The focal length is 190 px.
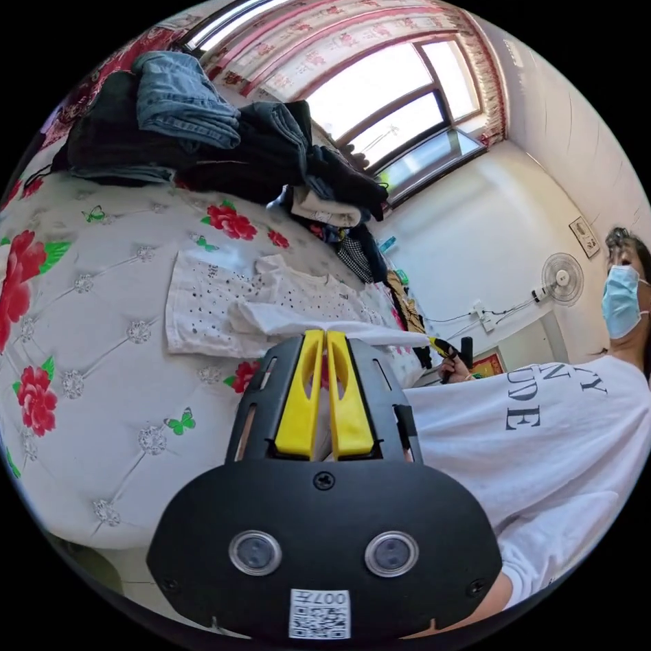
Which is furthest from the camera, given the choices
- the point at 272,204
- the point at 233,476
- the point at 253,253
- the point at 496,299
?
the point at 496,299

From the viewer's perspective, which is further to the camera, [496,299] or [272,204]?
[496,299]

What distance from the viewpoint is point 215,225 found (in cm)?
41.0

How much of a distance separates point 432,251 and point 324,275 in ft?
6.064

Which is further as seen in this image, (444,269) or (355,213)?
(444,269)

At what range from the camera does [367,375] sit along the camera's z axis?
0.088 m

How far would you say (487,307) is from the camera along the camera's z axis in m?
1.610

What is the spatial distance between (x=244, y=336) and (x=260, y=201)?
0.568 meters

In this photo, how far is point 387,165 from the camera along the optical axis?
1.790 meters

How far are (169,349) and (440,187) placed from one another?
2.653 metres

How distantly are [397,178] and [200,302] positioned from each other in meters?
2.731

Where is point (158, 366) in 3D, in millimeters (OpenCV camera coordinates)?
(-229, 54, 204)

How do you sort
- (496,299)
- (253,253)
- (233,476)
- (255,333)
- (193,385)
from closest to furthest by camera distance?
(233,476), (193,385), (255,333), (253,253), (496,299)

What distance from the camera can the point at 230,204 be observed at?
1.615 feet

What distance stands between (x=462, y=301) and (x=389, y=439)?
2.297 metres

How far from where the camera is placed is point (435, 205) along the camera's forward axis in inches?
69.94

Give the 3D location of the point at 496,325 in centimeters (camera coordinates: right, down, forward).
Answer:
(179.3, -2.0, 155.8)

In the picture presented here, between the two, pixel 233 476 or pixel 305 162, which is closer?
pixel 233 476

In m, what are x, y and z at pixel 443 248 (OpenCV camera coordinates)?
(1.320, -0.866, 1.843)

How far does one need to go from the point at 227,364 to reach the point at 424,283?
89.57 inches

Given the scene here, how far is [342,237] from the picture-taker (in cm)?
89.8

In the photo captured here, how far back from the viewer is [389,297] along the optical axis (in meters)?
1.355

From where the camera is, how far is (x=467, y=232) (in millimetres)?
1622
